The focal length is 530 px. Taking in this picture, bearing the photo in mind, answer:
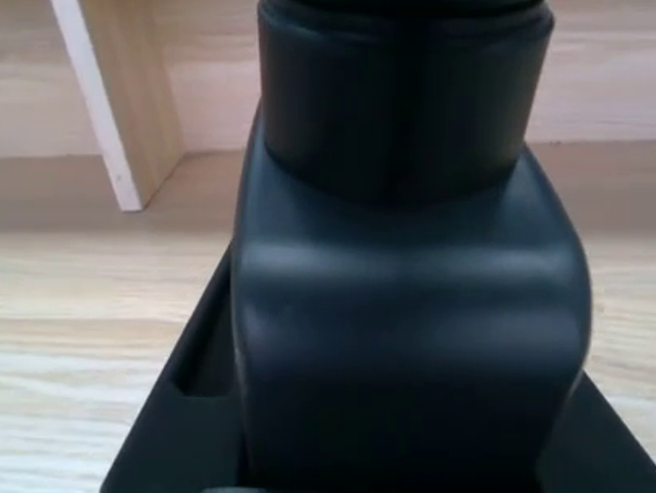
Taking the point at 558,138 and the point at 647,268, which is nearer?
the point at 647,268

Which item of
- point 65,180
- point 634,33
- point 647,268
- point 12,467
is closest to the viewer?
point 12,467

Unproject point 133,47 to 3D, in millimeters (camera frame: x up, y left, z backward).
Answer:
(144, 141, -389)

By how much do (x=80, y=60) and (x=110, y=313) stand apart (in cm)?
16.6

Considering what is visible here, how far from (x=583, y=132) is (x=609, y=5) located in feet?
0.29

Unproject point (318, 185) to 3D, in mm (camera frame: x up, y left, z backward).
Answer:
(7, 1, -64)

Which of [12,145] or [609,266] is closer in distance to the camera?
[609,266]

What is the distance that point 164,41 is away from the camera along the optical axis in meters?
0.40

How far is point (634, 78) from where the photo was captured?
1.236 feet

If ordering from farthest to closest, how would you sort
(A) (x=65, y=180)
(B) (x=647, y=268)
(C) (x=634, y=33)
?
(A) (x=65, y=180) > (C) (x=634, y=33) > (B) (x=647, y=268)

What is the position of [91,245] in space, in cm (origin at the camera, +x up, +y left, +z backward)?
(0.0, 16.6, -37.1)

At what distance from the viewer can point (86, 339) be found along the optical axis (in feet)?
0.96

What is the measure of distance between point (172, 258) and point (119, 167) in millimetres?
90

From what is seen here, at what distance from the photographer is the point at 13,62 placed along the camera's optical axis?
1.451 feet

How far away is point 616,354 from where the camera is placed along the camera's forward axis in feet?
0.83

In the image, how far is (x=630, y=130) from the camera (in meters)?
0.40

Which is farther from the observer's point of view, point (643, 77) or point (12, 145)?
point (12, 145)

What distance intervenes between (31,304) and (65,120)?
0.695ft

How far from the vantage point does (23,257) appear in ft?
1.21

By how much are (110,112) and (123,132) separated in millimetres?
20

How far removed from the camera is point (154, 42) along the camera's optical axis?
1.313ft

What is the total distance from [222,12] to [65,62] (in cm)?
14.9

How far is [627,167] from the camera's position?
38.5cm
